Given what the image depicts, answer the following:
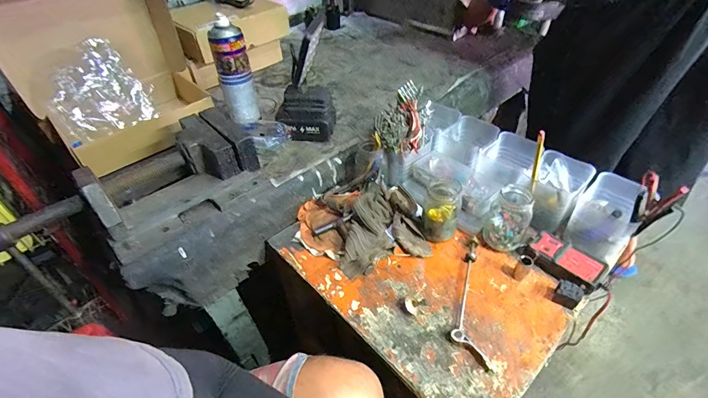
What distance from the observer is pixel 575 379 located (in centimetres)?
89.0

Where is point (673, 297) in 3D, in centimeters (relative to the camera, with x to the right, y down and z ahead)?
(92.9, 28.7, 105.0)

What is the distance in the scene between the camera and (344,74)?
38.51 inches

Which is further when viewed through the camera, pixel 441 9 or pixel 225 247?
pixel 441 9

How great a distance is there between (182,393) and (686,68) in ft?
3.151

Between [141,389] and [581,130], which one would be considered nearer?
[141,389]

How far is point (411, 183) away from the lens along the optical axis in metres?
0.721

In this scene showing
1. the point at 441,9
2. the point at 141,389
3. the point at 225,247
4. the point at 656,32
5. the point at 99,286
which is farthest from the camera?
the point at 441,9

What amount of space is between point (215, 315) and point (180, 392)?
400mm

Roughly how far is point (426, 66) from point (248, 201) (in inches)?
26.77

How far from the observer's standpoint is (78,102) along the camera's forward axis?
2.284ft

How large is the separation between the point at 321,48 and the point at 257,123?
52.5 cm

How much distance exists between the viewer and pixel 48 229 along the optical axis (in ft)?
2.546

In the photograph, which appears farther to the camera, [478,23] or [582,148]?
[478,23]

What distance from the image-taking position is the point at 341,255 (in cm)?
60.5

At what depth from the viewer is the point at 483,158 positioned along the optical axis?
0.689 meters

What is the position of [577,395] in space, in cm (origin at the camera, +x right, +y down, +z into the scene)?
(53.6, 47.0, 86.4)

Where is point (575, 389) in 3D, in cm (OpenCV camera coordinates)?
(53.7, 46.1, 87.4)

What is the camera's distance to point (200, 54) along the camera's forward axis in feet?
2.981

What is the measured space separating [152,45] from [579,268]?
96.3 centimetres

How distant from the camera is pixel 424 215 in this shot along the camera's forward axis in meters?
0.613

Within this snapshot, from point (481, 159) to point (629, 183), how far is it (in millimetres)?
234

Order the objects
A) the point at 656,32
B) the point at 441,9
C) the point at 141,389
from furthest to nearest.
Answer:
the point at 441,9
the point at 656,32
the point at 141,389
